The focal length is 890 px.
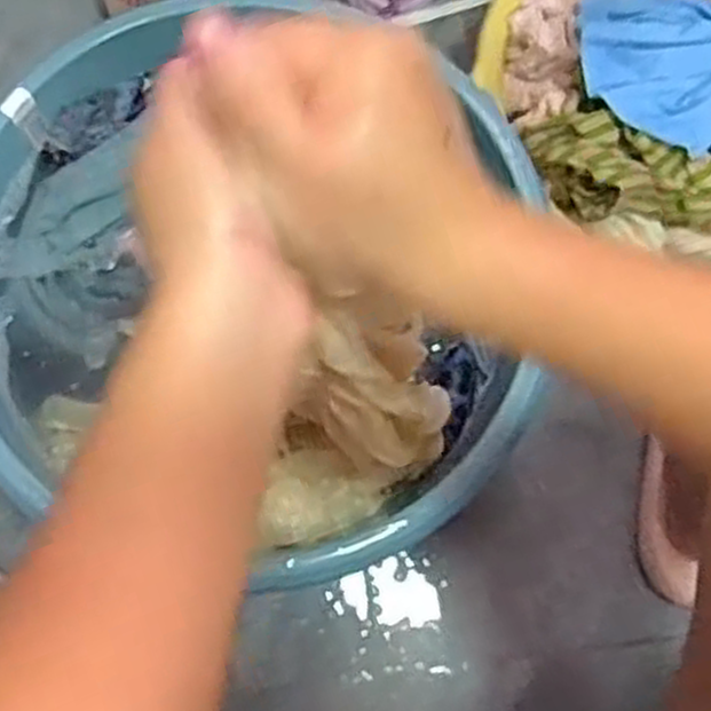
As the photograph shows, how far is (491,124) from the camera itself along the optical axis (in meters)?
0.694

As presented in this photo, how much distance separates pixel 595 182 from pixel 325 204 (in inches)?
17.76

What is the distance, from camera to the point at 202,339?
277 millimetres

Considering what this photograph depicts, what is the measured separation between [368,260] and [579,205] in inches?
17.95

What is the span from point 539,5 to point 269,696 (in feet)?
2.042

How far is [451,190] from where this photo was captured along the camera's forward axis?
0.295m

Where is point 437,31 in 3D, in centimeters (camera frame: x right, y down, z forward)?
(8.2, -34.0, 92.8)

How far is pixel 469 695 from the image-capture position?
78.0 centimetres

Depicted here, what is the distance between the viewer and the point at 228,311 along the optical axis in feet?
0.916

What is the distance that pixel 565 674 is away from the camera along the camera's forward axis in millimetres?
794

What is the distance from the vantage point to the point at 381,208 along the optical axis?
0.945 feet

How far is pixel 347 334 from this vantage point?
37.0cm

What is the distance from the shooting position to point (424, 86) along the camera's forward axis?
0.951 feet

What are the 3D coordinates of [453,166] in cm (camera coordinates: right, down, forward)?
(3.1, -6.4, 29.9)

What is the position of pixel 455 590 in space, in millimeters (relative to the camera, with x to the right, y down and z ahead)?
(80, 198, 786)
